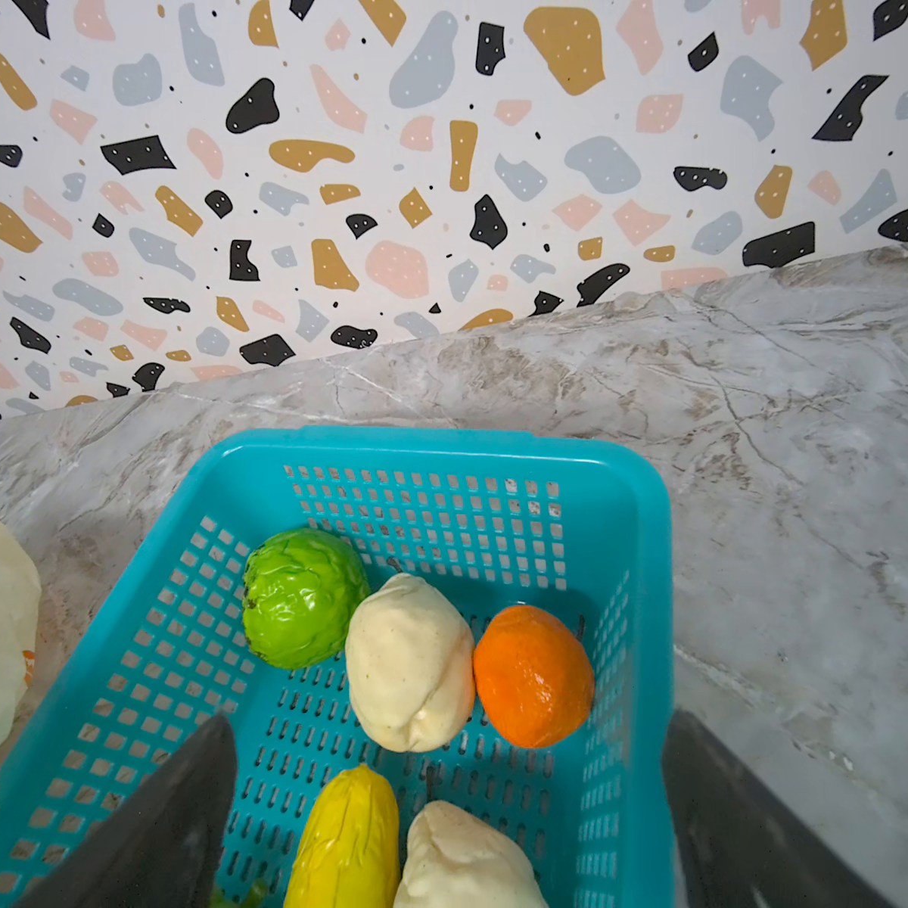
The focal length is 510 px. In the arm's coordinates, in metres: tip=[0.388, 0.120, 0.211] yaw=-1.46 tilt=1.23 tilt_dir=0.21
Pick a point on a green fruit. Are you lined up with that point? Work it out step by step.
Green fruit: at (307, 588)
Going straight down, the gripper lands at: (556, 860)
Gap right in the image ≈ -0.114 m
Gap up in the image ≈ 0.110 m
Image right, in the arm's axes = (cos(yaw), sin(yaw)) = (cos(-1.46), sin(-1.46)) = (0.111, -0.994)
Image up, in the arm's axes = (-sin(yaw), cos(yaw)) = (0.994, 0.111)
Move = gap right × image right + gap up × image up = -0.114 × (0.111, -0.994) + 0.110 × (0.994, 0.111) = (0.097, 0.126) m
Goal = tip + move = (0.388, 0.120) + (0.097, 0.126) = (0.485, 0.246) m
Length of the move = √(0.097² + 0.126²) = 0.159 m
Lined up (within 0.02 m)? 0.159 ≥ 0.02, so no
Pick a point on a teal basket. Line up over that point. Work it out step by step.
Teal basket: at (509, 515)
Going straight down, the gripper lands at: (556, 860)
Gap right in the image ≈ 0.002 m
Gap up in the image ≈ 0.132 m
Image right, in the arm's axes = (cos(yaw), sin(yaw)) = (cos(-1.46), sin(-1.46)) = (0.111, -0.994)
Image up, in the arm's axes = (-sin(yaw), cos(yaw)) = (0.994, 0.111)
Move = gap right × image right + gap up × image up = 0.002 × (0.111, -0.994) + 0.132 × (0.994, 0.111) = (0.131, 0.013) m
Goal = tip + move = (0.388, 0.120) + (0.131, 0.013) = (0.519, 0.133) m
Length of the move = √(0.131² + 0.013²) = 0.132 m
Lined up before the move (within 0.02 m)? 0.132 ≥ 0.02, so no
